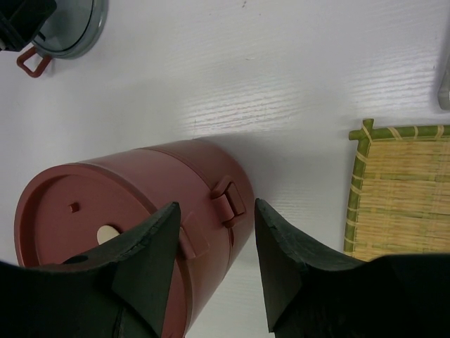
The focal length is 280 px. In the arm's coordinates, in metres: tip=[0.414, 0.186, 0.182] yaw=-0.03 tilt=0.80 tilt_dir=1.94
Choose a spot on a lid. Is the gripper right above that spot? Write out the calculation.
Lid: pixel (69, 33)
Going straight down, the gripper lands at: (276, 168)
Offset right in the picture ≈ -0.253 m
Offset up in the picture ≈ 0.160 m
Picture right, in the arm's axes = (cos(yaw), sin(yaw)) = (cos(-0.03), sin(-0.03)) = (1.000, -0.030)
Picture up, in the arm's axes = (-sin(yaw), cos(yaw)) = (0.030, 1.000)
Move = offset right × picture right + offset up × picture up = -0.253 × (1.000, -0.030) + 0.160 × (0.030, 1.000) = (-0.248, 0.168) m
Target = tip + move = (0.414, 0.186) + (-0.248, 0.168) = (0.166, 0.354) m
Distance to move = √((-0.248)² + 0.168²) = 0.300 m
Lined up (within 0.02 m)? 0.300 ≥ 0.02, so no
